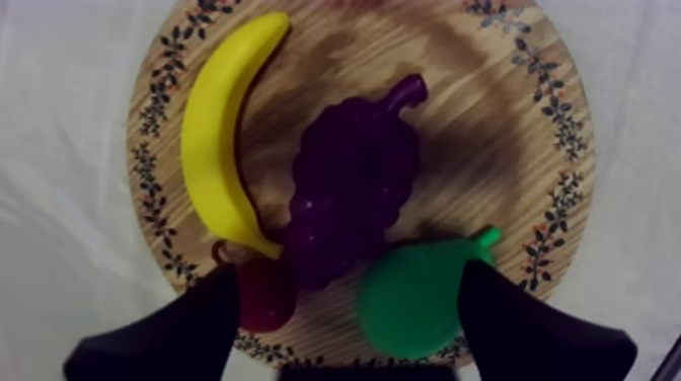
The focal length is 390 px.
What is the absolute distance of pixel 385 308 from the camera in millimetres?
206

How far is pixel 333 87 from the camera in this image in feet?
0.784

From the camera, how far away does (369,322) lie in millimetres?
213

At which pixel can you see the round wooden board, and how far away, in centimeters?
(487, 122), 22.6 centimeters

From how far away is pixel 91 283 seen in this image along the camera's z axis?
12.73 inches

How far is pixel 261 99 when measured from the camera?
0.816 ft

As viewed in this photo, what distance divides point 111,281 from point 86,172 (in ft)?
0.340

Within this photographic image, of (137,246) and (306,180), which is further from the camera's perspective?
(137,246)

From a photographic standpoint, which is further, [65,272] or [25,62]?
[65,272]

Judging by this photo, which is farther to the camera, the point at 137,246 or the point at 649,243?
the point at 137,246

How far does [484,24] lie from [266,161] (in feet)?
0.541

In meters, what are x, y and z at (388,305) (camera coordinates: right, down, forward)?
(0.026, 0.061, 0.206)

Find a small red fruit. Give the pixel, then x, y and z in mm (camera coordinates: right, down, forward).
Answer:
(266, 300), at (-46, 66, 235)

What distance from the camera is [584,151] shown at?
20.8 cm

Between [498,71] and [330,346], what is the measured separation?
0.221m

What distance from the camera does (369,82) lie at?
9.23 inches

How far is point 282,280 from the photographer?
9.70 inches

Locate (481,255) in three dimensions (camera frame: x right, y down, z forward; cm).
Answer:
(8.1, 3.6, 21.3)

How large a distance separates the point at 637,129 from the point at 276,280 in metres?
0.264

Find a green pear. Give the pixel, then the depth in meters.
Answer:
[415, 300], 0.201 meters

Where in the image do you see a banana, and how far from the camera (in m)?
[218, 142], 0.228 m
